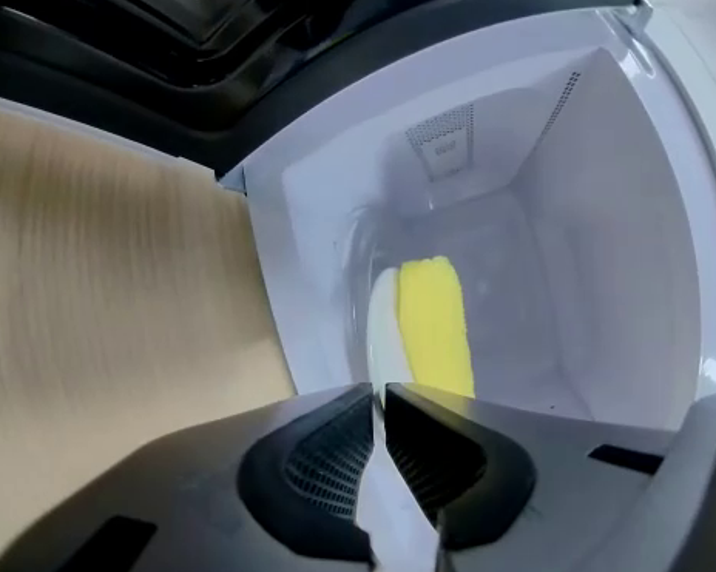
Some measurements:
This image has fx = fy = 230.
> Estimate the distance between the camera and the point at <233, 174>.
It's roughly 4.6 inches from the lens.
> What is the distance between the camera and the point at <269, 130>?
3.6 inches.
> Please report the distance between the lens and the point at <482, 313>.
I'd estimate 11.1 inches.
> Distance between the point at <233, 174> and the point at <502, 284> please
approx 11.9 inches
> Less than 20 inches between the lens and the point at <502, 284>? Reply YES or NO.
YES
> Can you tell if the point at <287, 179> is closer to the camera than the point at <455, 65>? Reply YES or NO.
NO
